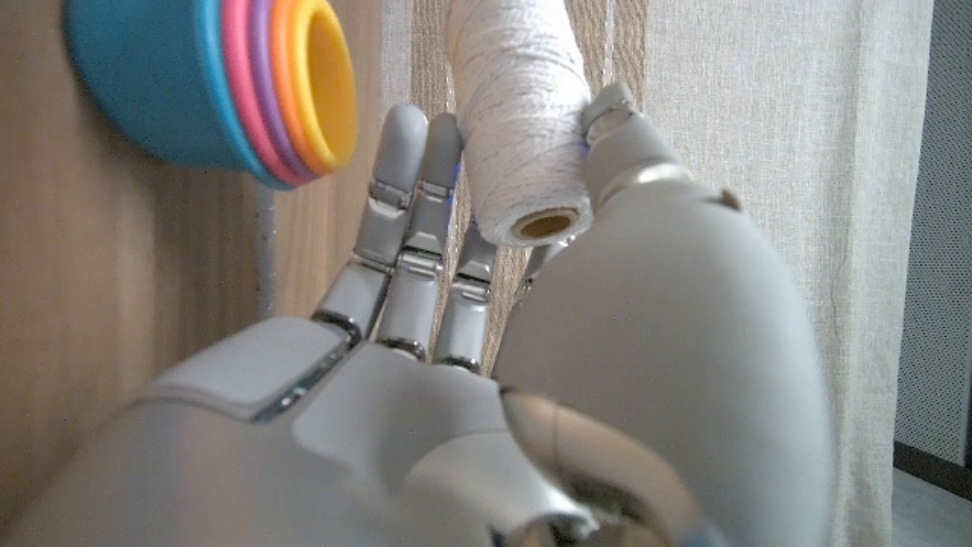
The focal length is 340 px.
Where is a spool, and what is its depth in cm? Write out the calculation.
Pixel: (517, 105)
Endpoints: (459, 128), (583, 111)
Size in the image = √((583 − 459)² + (128 − 111)²) = 125 px
Real size ≈ 4.2 cm
Distance = focal length × real size / size in the image = 340 × 4.2 / 125 = 11.4 cm
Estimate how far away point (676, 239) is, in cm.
6.2
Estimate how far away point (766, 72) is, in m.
0.469
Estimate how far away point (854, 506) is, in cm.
49.8
